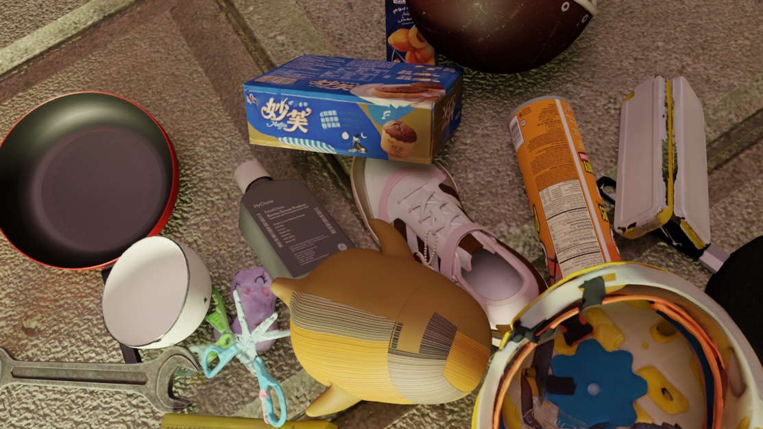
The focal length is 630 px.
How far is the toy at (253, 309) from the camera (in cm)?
67.9
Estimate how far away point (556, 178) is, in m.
0.625
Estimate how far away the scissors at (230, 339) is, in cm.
64.9
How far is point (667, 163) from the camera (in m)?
0.627
